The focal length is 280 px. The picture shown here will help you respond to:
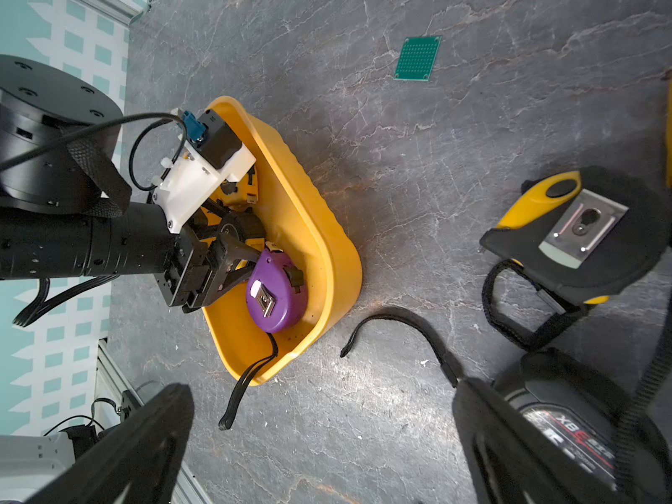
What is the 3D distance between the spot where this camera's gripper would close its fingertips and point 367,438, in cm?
19.2

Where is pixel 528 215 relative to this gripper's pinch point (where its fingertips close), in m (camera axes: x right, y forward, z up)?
(0.110, 0.065, 0.067)

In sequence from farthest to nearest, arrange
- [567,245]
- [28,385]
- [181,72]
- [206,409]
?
[28,385], [181,72], [206,409], [567,245]

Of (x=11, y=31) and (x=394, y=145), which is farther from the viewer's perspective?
(x=11, y=31)

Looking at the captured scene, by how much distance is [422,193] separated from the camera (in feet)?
0.734

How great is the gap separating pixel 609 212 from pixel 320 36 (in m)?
0.274

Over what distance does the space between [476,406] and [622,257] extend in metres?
0.114

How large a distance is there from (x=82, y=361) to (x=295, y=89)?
0.825 meters

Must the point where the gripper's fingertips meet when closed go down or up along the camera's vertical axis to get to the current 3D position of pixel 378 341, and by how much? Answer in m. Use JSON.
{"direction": "down", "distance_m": 0.024}

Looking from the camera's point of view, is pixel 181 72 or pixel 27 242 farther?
pixel 181 72

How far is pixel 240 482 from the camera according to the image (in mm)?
361

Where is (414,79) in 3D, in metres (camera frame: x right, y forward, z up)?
(0.062, 0.225, 0.129)

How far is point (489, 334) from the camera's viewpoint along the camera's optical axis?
0.658 feet

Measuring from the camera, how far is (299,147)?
0.978ft

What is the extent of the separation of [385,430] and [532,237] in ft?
0.601

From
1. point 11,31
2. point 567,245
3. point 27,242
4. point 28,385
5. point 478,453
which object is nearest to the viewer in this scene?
point 478,453

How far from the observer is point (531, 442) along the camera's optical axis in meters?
0.066

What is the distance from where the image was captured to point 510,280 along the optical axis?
19.3cm

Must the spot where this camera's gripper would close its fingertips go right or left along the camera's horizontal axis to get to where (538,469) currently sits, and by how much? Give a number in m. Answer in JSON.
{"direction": "right", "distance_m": 0.046}

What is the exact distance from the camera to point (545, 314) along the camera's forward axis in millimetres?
183

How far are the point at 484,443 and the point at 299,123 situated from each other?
0.956ft

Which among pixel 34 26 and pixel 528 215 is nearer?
pixel 528 215

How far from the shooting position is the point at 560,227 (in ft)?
0.495

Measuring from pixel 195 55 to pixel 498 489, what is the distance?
555 millimetres

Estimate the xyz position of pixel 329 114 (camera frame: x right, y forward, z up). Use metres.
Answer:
(-0.007, 0.275, 0.127)

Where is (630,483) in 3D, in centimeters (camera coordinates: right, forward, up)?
(12.7, 13.2, -9.3)

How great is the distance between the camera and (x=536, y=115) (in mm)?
182
